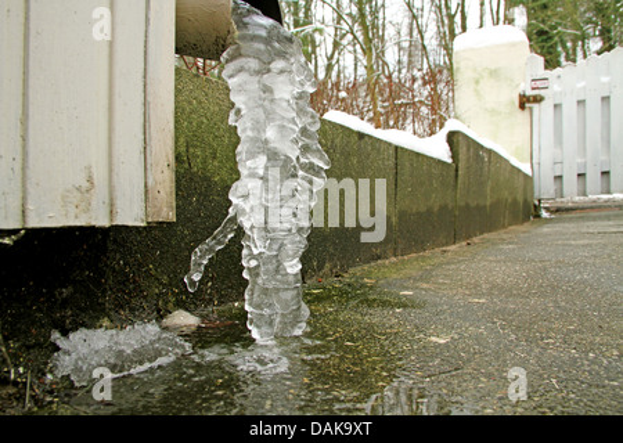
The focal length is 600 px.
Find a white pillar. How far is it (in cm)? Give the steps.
Position in the image: (493, 86)
Edge pixels: (483, 28), (519, 161)
Size in the image = √((519 − 483)² + (161 − 28)²) = 138 px
Real size ≈ 109.2 cm
Depth = focal length × real size ÷ size in the image = 600 × 109.2 ÷ 138 = 474.8 cm
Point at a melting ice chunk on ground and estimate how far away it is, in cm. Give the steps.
Position in the image: (115, 350)
Edge pixels: (51, 357), (188, 344)
Size in the image = √((188 − 51)² + (357 − 344)²) = 138 px
Real size ≈ 21.2 cm
Depth = focal length × real size ÷ size in the image = 600 × 21.2 ÷ 138 = 92.2 cm
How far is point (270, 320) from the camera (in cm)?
105.0
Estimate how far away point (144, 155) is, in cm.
85.5
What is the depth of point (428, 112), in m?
3.84
